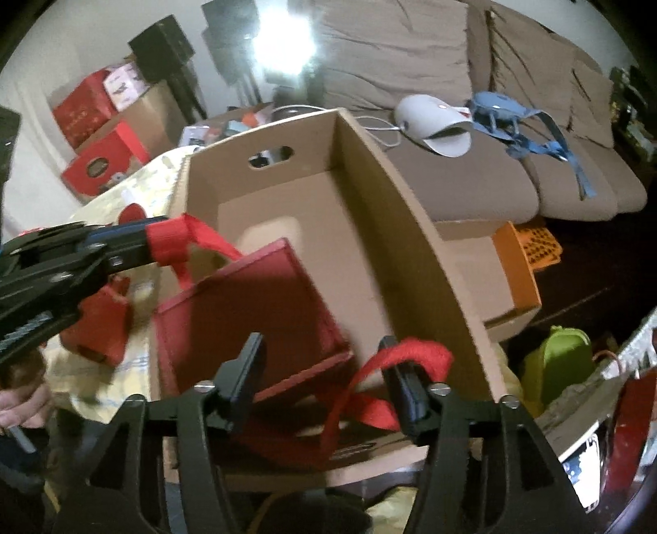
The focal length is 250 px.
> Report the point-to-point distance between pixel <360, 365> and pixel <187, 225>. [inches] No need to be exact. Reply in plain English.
~8 inches
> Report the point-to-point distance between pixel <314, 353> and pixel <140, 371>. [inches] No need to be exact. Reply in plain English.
~7 inches
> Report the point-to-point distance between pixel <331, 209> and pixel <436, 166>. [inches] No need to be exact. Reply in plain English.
~13 inches
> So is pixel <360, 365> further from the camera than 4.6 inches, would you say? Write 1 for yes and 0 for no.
1
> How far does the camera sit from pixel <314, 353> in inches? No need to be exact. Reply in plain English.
Roughly 6 inches from the viewpoint.
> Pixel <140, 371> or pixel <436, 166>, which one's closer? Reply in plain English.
Going with pixel <140, 371>.
